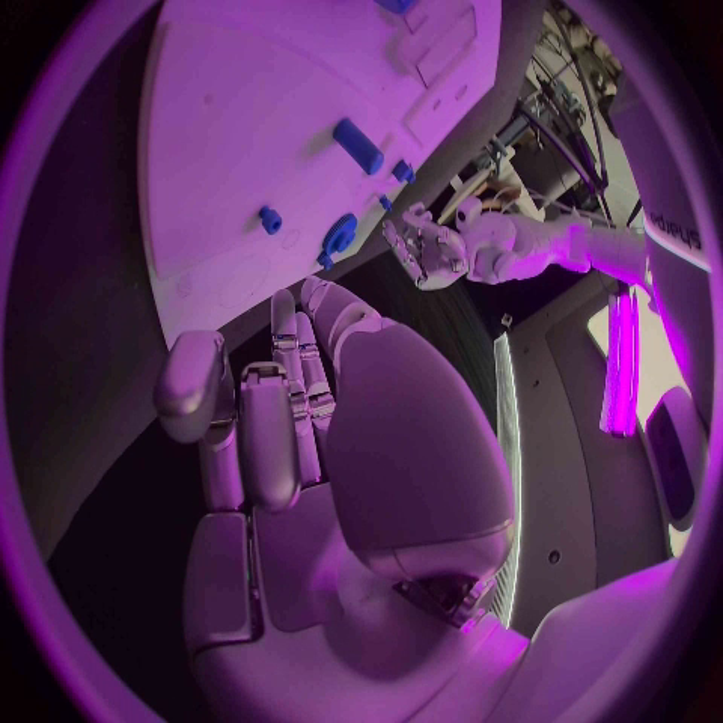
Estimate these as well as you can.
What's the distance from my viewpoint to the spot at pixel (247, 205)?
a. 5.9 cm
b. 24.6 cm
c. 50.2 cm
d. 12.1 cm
d.
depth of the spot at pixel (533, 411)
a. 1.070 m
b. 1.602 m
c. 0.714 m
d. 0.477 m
b.
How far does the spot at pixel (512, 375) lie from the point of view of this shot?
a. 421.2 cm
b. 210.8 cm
b.
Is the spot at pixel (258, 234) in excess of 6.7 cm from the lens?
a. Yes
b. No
a.
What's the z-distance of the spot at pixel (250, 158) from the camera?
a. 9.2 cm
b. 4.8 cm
a.
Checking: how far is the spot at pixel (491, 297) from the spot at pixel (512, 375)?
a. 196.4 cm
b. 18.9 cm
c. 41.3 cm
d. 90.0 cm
d.
